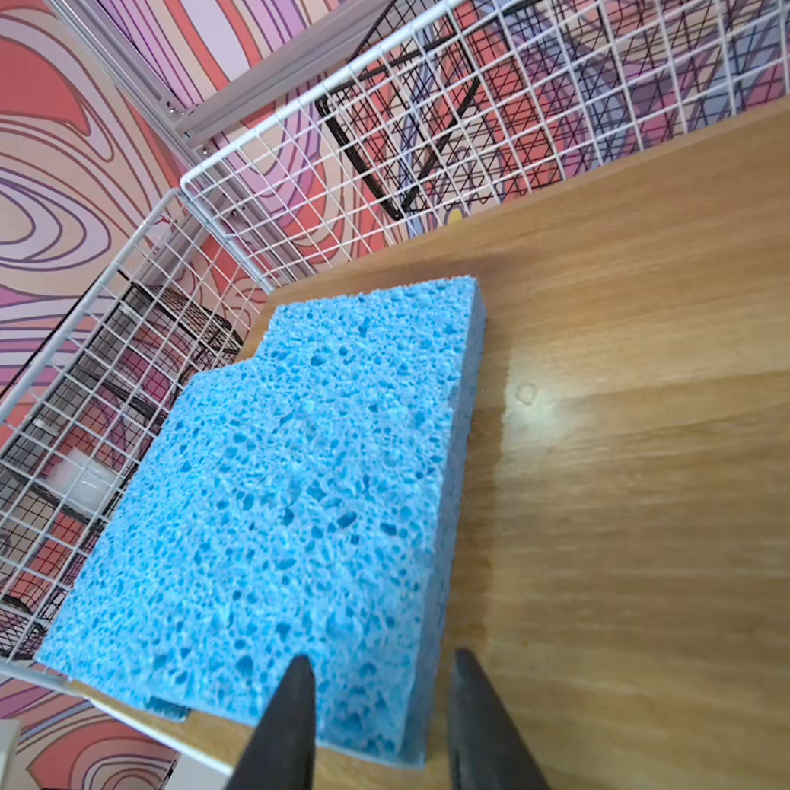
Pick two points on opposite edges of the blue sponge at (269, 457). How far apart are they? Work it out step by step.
Real size ≈ 13.4 cm
Edge pixels: (229, 717), (293, 304)
Size in pixels = √((293 - 229)² + (717 - 304)²) = 418 px
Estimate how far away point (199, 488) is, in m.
0.174
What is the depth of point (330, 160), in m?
0.618
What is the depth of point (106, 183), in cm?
63.2
